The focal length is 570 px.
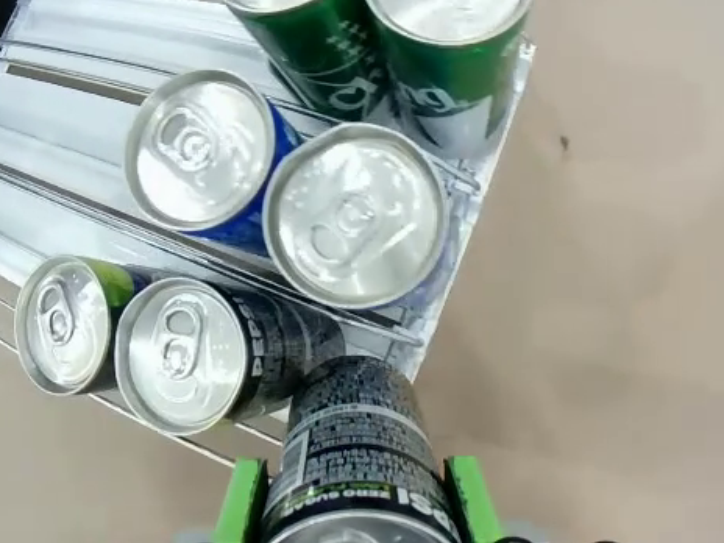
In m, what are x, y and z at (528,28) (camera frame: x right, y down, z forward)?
(0.094, -0.139, 0.291)

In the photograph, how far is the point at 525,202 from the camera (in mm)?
286

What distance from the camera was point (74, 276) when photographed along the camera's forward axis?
19.1 cm

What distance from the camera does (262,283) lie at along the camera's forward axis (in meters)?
0.300

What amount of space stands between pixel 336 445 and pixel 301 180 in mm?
74

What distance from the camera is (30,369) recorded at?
0.192 metres

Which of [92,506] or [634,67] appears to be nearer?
[634,67]

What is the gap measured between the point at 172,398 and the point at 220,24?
0.787 ft

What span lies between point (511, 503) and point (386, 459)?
187 mm

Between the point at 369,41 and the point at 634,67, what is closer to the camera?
the point at 369,41

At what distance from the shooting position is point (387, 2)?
15.7cm

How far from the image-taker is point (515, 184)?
0.287 meters

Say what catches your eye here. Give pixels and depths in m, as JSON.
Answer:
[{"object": "black can", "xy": [350, 440], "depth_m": 0.132}, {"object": "green-sided can", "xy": [66, 326], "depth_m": 0.189}, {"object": "dispenser", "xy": [46, 110], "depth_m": 0.336}]

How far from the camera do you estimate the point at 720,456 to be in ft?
0.847

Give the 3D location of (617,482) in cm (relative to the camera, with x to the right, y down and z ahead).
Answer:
(13.9, 11.3, 26.8)

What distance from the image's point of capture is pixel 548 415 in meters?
0.277

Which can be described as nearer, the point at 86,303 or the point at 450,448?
the point at 86,303

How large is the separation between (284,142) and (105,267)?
0.301 feet
